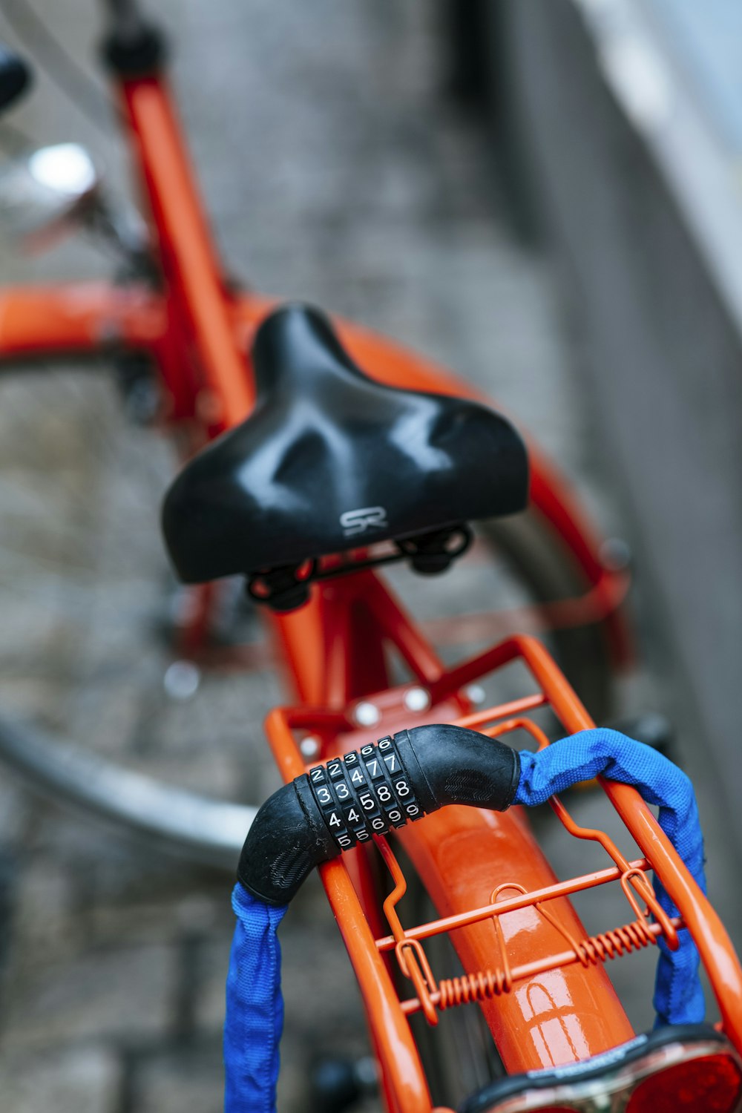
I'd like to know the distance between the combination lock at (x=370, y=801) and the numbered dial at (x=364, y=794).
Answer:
0.4 cm
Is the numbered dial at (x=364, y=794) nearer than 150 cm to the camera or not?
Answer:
Yes
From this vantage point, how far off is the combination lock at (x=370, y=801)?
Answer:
63.5 cm
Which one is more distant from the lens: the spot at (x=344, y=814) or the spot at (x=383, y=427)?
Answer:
The spot at (x=383, y=427)
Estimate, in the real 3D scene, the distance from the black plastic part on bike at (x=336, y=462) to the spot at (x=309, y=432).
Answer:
2.5 cm
